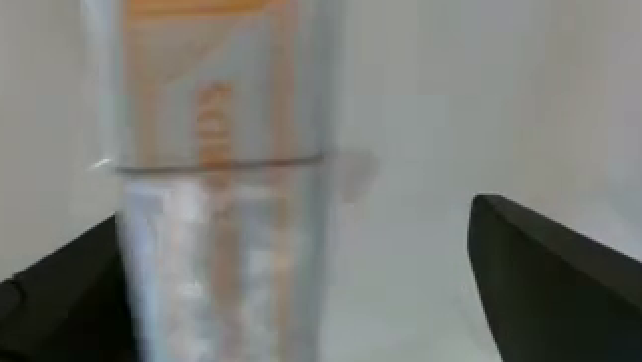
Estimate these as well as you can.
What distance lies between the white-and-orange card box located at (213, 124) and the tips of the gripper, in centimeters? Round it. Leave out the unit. 5
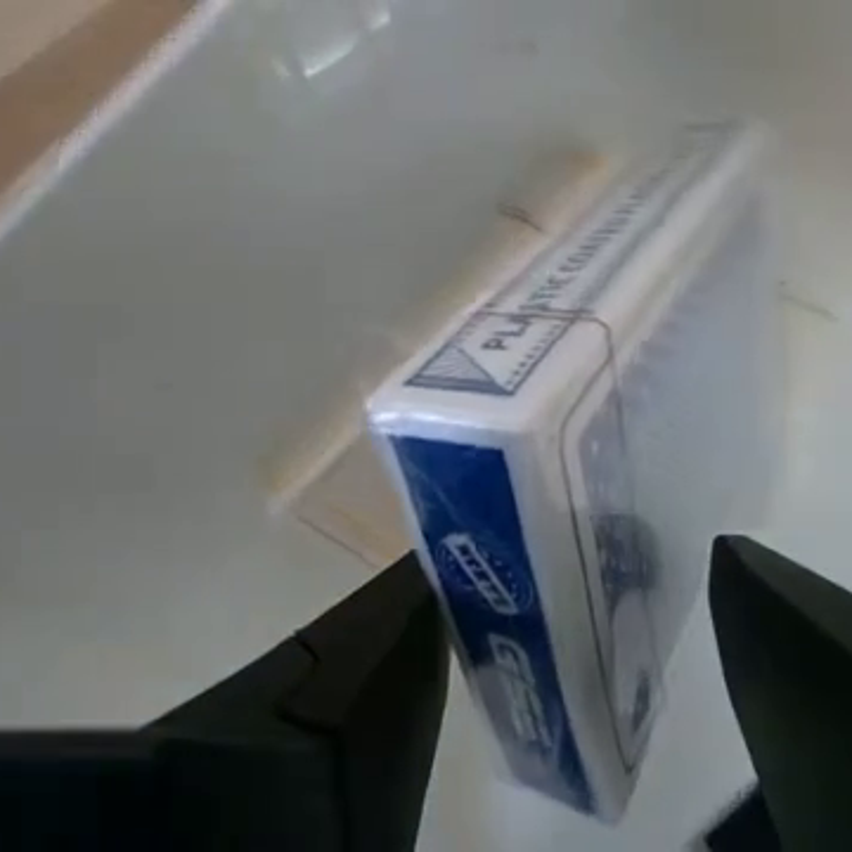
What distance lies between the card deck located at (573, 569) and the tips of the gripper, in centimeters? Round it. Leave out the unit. 3
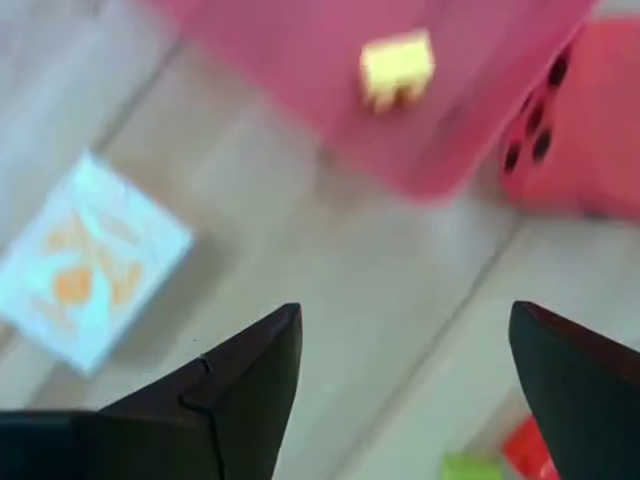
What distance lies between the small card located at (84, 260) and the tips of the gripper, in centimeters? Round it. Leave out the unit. 19
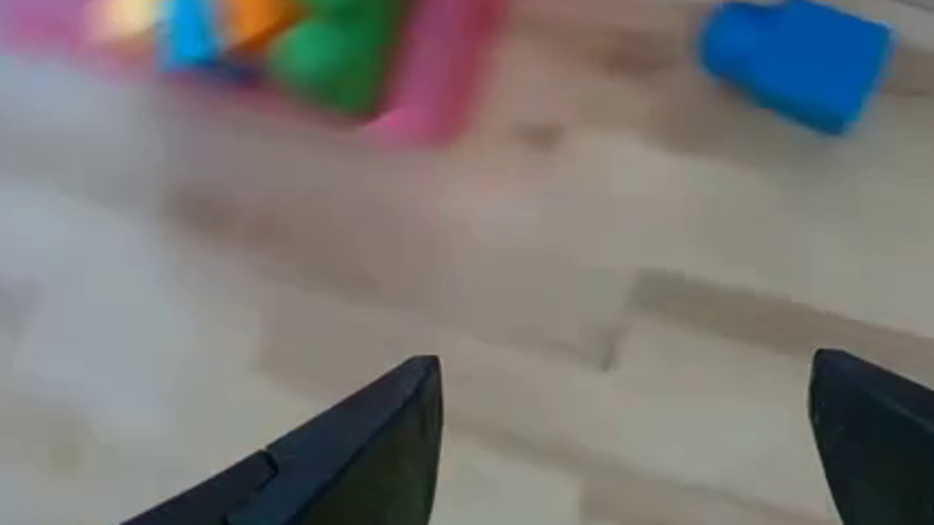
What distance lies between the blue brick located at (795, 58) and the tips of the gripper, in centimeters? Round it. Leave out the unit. 17
